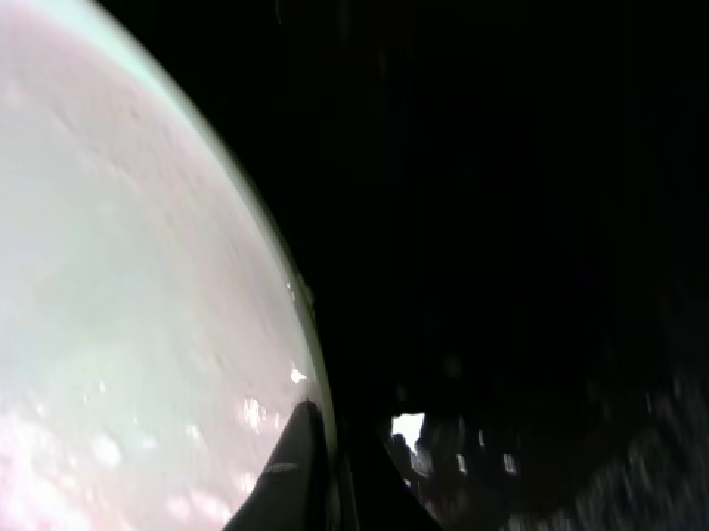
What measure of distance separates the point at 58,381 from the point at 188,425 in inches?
1.44

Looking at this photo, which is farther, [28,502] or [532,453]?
[28,502]

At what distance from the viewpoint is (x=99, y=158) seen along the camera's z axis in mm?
93

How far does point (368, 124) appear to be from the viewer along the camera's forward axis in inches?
3.18

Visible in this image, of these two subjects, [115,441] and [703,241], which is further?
[115,441]

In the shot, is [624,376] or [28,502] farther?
[28,502]

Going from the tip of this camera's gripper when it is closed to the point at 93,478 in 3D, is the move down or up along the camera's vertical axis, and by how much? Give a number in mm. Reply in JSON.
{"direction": "down", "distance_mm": 21}

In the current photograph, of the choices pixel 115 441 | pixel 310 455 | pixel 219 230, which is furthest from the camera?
pixel 115 441

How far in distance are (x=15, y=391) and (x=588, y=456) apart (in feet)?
0.440

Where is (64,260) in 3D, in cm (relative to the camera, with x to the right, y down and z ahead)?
(-6.6, -0.1, 10.3)

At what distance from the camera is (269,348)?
3.82 inches

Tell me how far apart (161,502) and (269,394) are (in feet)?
0.156

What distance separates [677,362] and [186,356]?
9.3cm

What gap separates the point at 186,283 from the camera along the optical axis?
97 millimetres

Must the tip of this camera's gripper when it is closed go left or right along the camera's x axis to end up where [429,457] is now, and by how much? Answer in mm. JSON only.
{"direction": "right", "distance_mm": 23}

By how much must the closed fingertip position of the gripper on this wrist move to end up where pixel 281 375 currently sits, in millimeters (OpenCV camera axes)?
(-7, -12, 3)

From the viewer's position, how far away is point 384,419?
9.7cm

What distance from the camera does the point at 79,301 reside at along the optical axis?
0.344 feet

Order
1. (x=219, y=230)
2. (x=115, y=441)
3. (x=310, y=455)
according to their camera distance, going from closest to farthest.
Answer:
(x=310, y=455)
(x=219, y=230)
(x=115, y=441)

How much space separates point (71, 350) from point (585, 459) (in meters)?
0.114

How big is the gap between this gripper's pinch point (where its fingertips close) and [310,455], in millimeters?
24

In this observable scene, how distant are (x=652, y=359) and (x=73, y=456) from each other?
13.3cm

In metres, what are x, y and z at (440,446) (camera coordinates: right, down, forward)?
(0.017, 0.036, 0.098)

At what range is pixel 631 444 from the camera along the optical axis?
9.1 centimetres

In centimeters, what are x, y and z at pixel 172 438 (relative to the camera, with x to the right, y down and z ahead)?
(-4.3, 4.1, 11.0)

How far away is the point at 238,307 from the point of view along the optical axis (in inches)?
3.78

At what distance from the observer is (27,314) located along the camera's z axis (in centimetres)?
10.9
